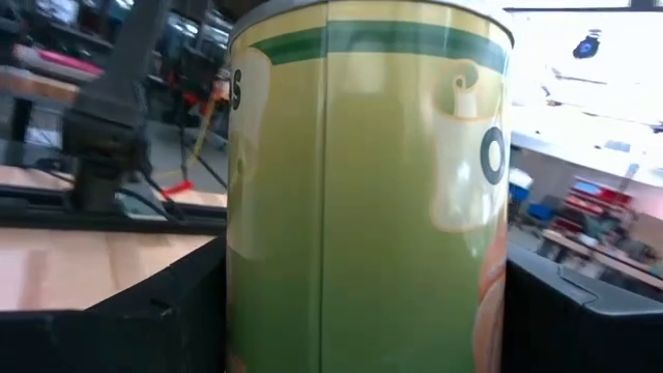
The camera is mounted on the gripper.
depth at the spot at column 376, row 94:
6.1 cm
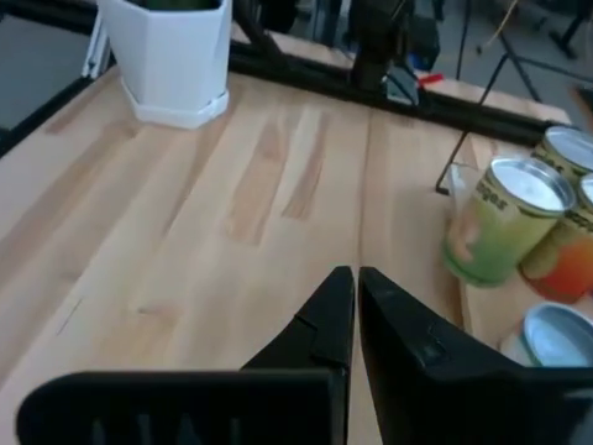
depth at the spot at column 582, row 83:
313.1 cm
